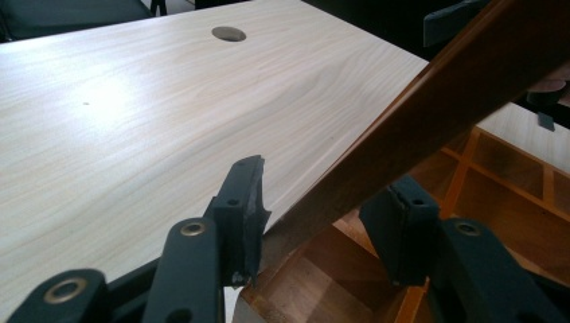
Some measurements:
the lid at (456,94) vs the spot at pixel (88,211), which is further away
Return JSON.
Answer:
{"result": "spot at pixel (88,211)"}
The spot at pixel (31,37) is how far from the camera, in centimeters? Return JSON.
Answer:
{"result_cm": 75.1}
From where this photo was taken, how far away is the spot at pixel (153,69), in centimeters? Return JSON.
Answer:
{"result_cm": 32.4}
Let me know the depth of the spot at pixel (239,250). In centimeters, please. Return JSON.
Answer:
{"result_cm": 7.5}
